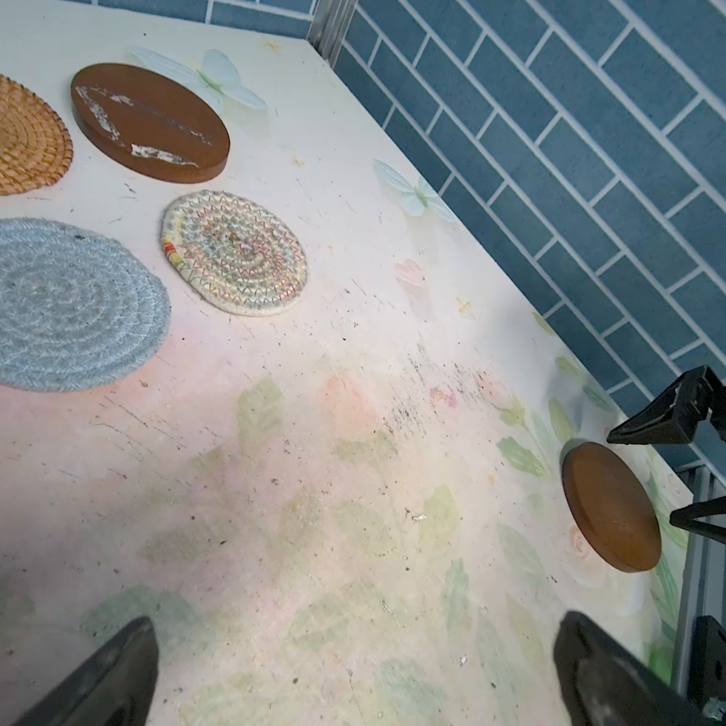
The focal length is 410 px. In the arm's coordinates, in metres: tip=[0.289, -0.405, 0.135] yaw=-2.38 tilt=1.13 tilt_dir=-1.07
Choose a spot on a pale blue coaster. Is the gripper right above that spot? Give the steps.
Pale blue coaster: at (41, 307)
Going straight down, the gripper lands at: (220, 664)
Offset right in the image: about -0.119 m
Offset up in the image: about 0.146 m
Image right, in the arm's axes = (cos(yaw), sin(yaw)) = (cos(-2.38), sin(-2.38)) = (-0.724, -0.690)
Image up, in the arm's axes = (-sin(yaw), cos(yaw)) = (0.690, -0.724)
Move = offset right * image right + offset up * image up = -0.119 * (-0.724, -0.690) + 0.146 * (0.690, -0.724) = (0.187, -0.024) m
Goal = tip + move = (0.289, -0.405) + (0.187, -0.024) = (0.476, -0.429) m
Length of the move = sqrt(0.187^2 + (-0.024)^2) = 0.189 m
Lined up (within 0.02 m)? 0.189 >= 0.02, so no
